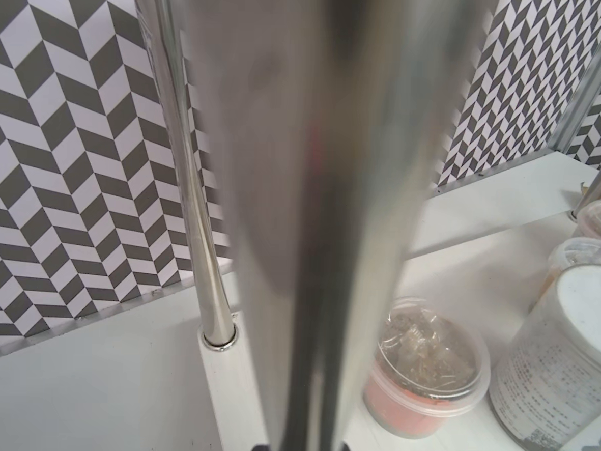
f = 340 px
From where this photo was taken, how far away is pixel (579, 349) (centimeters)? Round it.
20 cm
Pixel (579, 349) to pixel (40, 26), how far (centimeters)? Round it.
41 cm
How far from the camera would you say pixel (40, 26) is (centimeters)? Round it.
25 cm
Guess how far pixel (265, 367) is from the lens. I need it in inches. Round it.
3 in
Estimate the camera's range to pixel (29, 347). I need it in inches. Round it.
13 in
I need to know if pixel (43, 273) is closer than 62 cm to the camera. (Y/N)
Y
